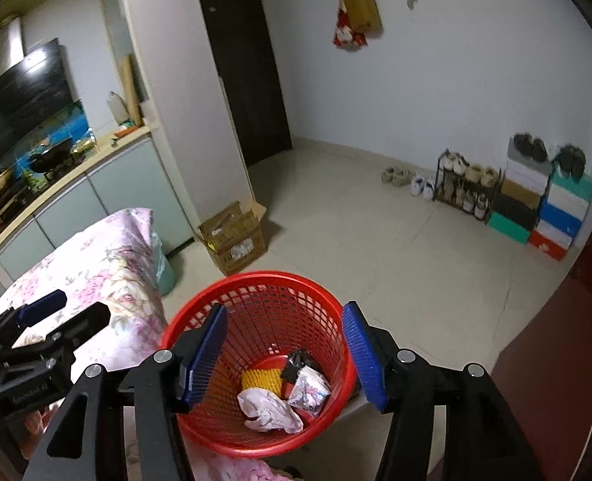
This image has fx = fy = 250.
Work out how far the red basket located at [190, 321] is from the camera's viewpoint. Measure in cm. A rough figure will do. Leave out the unit.
Answer: 27
Work out how far the point at [195, 70] is from the camera's viewpoint. Measure in cm. A rough figure will do. Leave out the unit.
Answer: 81
dist the point at [195, 70] to the point at [234, 248] in cm? A rough figure will do. Leave out the unit.
Answer: 84
Between the point at [322, 251] and the red basket located at [190, 321], how far is it in cm? A rough figure will do. Leave out the unit.
Answer: 103
Need the farther of the point at [370, 102] and the point at [322, 320] from the camera.
Answer: point at [370, 102]
camera distance: the point at [234, 248] less than the point at [276, 417]? Reply YES or NO.
Answer: NO.
Relative to the camera, is the point at [358, 321] nearer than the point at [322, 251]? Reply YES or NO.
Answer: YES.
For the log: distance between the point at [370, 102] and the point at [322, 320] in cm? A rough figure will do. Leave out the unit.
Answer: 181
